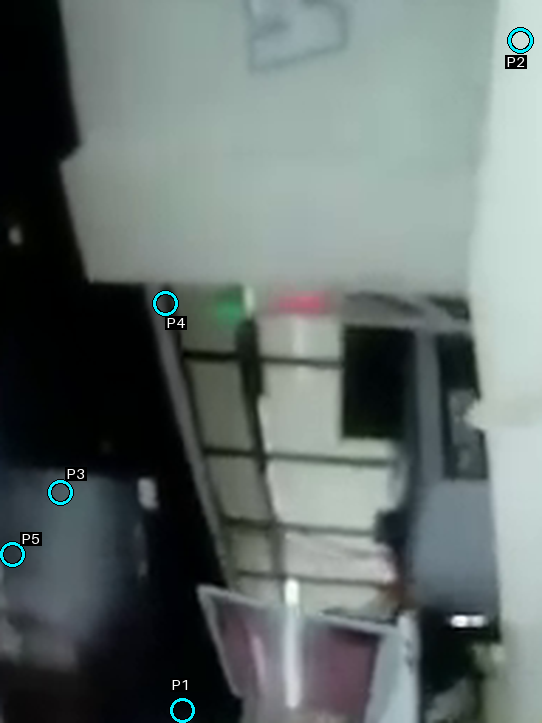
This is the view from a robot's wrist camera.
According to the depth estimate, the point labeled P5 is seventy-two centimetres from the camera.
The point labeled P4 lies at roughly three hundred ninety-nine centimetres from the camera.
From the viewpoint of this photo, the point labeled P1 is seventy-six centimetres away.
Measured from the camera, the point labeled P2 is seventy-five centimetres away.
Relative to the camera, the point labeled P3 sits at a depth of sixty-nine centimetres.
